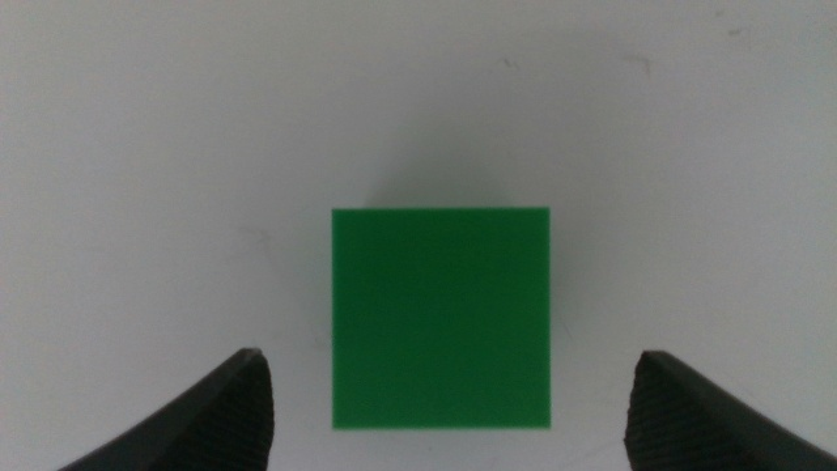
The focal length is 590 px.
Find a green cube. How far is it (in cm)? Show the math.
Position in the image: (440, 270)
Edges: (439, 210), (441, 427)
Size in the image = √((441 − 439)² + (427 − 210)²) = 217 px
Real size ≈ 5.1 cm
Depth = focal length × real size ÷ size in the image = 590 × 5.1 ÷ 217 = 13.9 cm
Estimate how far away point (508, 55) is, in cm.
18.1
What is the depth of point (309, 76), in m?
0.180
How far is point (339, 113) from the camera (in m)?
0.180
